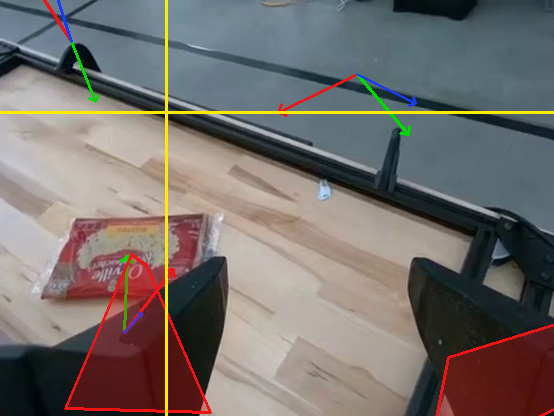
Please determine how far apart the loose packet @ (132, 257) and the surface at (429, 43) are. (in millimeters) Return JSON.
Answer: {"value_mm": 2489}
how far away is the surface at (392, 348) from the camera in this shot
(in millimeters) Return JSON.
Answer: {"value_mm": 342}
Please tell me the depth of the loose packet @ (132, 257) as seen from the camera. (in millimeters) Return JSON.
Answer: {"value_mm": 417}
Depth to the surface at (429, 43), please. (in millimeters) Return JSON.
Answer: {"value_mm": 2352}
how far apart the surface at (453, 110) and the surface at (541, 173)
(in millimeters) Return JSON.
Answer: {"value_mm": 536}
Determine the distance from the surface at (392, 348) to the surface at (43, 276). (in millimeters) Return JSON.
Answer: {"value_mm": 387}
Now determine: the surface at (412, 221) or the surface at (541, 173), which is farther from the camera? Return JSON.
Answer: {"value": "surface at (541, 173)"}
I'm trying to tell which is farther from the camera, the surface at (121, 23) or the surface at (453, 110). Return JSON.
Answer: {"value": "surface at (121, 23)"}
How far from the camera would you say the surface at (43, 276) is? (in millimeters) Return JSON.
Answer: {"value_mm": 433}
